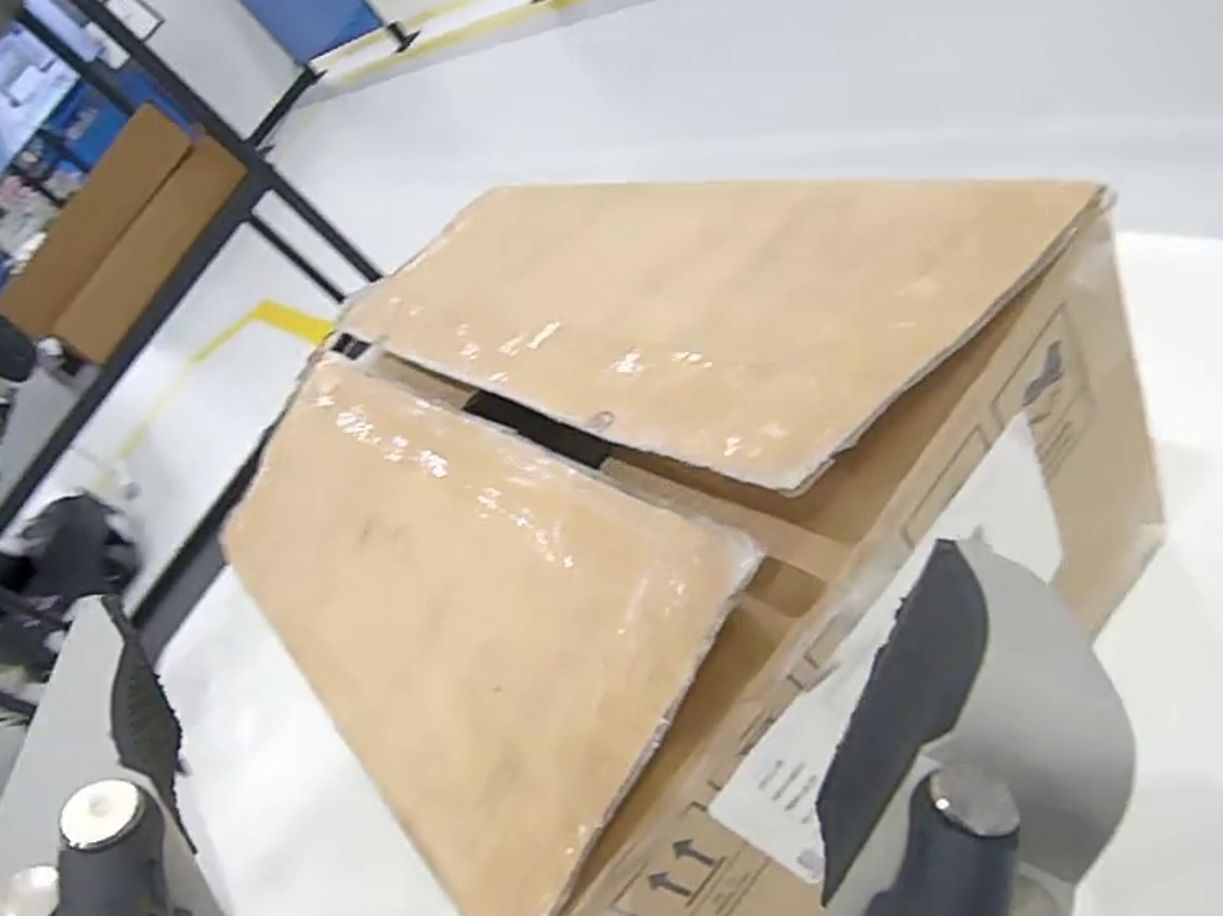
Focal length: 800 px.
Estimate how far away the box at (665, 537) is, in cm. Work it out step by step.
Actual size ≈ 22.7 cm
Endpoints: (415, 843), (955, 184)
Size in pixels = sqrt((955 - 415)^2 + (843 - 184)^2) = 852 px
Depth = focal length * actual size / size in pixels = 800 * 22.7 / 852 = 21.3 cm
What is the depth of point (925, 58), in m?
1.461
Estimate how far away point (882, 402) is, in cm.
16.7
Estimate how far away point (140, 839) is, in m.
0.077
